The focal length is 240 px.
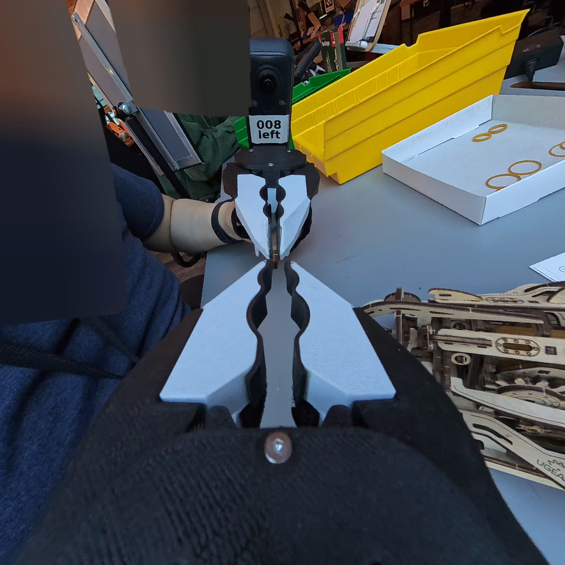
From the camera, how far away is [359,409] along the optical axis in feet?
0.202

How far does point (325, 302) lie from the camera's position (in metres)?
0.097

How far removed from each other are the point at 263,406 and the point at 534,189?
1.040 feet

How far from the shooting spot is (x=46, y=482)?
6.34 inches

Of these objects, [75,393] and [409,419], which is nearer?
[409,419]

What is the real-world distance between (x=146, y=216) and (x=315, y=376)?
15.59 inches

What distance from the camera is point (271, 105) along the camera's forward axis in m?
0.218

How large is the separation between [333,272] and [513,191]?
17.8 cm

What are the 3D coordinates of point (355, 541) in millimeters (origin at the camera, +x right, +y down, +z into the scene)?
(12, 42, 39)

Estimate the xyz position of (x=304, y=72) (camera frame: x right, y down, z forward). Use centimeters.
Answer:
(7.2, -67.6, 76.3)

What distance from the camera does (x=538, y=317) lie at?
100 millimetres

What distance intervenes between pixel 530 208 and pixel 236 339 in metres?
0.309

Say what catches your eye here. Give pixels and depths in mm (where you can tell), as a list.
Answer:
- green bin (318, 82)
- white tray (443, 195): 267 mm

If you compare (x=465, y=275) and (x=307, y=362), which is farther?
(x=465, y=275)

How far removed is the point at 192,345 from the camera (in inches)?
3.13

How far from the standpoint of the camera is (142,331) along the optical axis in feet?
0.843

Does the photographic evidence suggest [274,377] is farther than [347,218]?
No

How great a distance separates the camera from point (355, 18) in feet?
2.875
